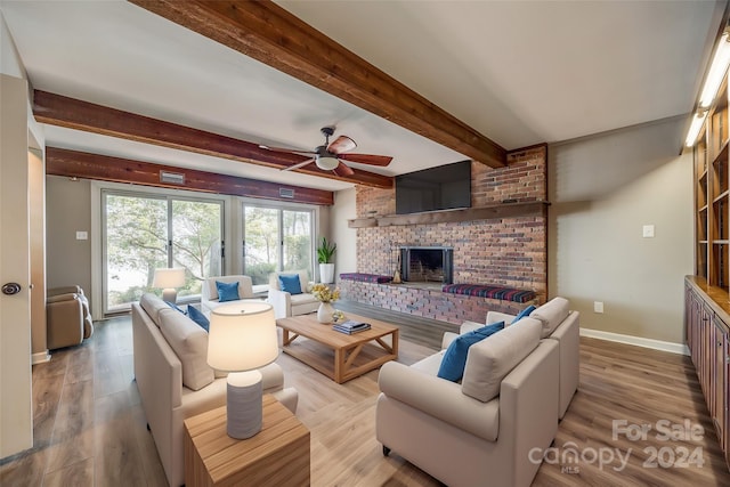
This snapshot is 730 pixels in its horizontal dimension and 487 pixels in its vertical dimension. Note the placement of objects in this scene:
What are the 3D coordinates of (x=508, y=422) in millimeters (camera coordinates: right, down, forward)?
(610, 763, 1266)

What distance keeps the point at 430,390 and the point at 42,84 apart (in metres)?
3.66

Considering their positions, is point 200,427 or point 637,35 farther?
point 637,35

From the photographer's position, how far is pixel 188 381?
1594 mm

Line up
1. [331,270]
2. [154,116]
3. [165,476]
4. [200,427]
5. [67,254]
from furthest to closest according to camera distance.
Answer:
1. [331,270]
2. [67,254]
3. [154,116]
4. [165,476]
5. [200,427]

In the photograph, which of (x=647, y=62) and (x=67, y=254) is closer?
(x=647, y=62)

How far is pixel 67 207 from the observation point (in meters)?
4.40

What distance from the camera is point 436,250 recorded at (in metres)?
5.30

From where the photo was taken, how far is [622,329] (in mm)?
3506

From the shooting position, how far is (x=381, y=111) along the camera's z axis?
7.82ft

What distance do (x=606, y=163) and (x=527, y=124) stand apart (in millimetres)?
1199

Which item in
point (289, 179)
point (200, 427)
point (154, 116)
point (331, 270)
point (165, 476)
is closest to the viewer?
point (200, 427)

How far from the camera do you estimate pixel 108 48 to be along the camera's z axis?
75.9 inches

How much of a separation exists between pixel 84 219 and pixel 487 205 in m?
6.08

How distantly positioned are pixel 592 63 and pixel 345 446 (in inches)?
123

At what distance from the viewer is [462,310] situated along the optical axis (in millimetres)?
4312

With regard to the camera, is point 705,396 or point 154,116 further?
point 154,116

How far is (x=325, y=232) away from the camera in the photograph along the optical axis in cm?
747

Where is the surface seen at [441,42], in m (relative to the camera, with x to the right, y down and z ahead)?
(0.50, -1.29, 1.91)

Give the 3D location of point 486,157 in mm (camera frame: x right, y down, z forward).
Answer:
(1549, -1091, 3789)

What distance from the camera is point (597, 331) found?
12.0 feet

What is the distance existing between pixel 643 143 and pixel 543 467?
361cm

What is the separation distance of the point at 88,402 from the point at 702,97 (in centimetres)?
511
